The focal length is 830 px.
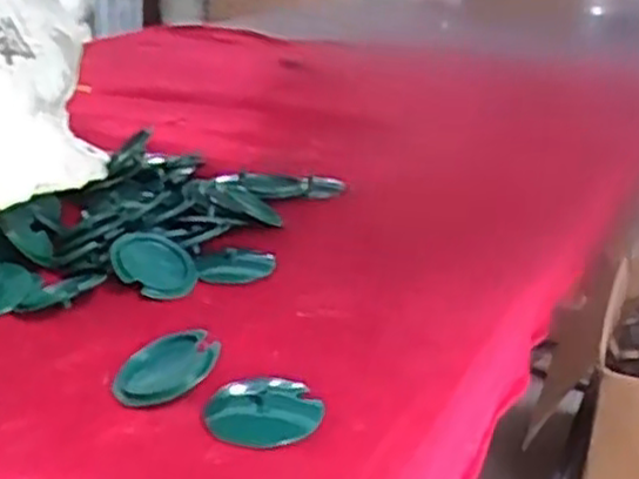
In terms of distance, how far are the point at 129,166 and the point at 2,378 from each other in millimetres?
409

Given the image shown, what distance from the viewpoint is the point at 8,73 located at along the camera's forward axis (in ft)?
2.71

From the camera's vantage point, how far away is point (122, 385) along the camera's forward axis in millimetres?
562

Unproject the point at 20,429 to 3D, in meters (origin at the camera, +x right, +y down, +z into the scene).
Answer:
(-0.191, 0.121, 0.529)

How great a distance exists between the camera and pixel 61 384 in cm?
58.3

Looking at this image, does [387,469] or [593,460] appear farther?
[593,460]

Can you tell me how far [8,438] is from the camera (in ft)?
1.71

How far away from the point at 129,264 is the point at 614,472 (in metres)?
0.93

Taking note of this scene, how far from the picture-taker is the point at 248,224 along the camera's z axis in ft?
2.69

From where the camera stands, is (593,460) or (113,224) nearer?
(113,224)

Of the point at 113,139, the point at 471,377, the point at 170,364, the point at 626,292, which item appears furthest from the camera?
the point at 626,292

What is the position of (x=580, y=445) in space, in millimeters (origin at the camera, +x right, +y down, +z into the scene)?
(451, 356, 1452)

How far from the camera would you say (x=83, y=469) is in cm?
49.5

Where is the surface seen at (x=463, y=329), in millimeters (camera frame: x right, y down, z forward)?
(116, 72, 674)

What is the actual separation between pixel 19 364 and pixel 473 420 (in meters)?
0.34

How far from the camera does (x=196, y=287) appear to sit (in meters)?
0.73

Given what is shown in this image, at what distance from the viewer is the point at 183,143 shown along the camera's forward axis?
1258 mm

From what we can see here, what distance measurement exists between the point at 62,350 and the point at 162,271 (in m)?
0.13

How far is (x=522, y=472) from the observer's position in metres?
1.78

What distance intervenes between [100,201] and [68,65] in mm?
161

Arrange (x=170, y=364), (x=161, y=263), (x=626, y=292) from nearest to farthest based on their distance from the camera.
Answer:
(x=170, y=364) < (x=161, y=263) < (x=626, y=292)

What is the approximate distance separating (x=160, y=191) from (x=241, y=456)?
1.454 feet

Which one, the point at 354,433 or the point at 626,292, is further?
the point at 626,292
